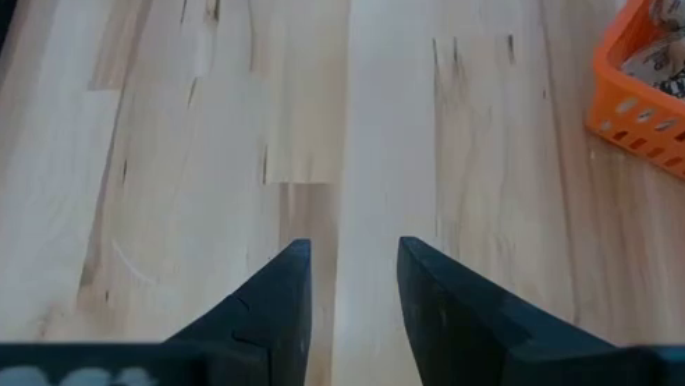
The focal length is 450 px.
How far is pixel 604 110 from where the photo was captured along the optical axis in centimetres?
17.7

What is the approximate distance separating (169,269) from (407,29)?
0.171 metres

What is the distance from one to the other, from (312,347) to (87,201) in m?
0.143

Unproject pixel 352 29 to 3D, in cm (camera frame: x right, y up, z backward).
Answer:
(0.5, 8.8, -24.0)

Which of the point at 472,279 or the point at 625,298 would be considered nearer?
the point at 472,279

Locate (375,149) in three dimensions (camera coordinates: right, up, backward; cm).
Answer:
(1.5, 2.1, -21.9)

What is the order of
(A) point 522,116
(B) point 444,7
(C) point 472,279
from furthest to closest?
(B) point 444,7
(A) point 522,116
(C) point 472,279

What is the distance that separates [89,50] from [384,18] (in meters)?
0.178

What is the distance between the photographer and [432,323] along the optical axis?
0.085m

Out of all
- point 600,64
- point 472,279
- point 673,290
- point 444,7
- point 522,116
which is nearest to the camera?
point 472,279

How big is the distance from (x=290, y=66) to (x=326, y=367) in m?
0.151

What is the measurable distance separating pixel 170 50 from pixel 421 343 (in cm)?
23.0

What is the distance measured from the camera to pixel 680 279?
18.6cm

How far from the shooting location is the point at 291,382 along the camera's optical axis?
0.074 m

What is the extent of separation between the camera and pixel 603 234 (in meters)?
0.194

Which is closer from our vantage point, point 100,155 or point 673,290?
point 673,290

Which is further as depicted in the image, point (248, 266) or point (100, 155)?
point (100, 155)

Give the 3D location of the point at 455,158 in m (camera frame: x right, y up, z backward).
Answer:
(0.052, 0.016, -0.212)

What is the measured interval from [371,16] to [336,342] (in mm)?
167

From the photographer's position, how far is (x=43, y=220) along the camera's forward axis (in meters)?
0.234

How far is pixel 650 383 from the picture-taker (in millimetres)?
39

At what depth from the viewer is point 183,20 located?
25.9cm

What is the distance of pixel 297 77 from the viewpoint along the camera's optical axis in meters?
0.237
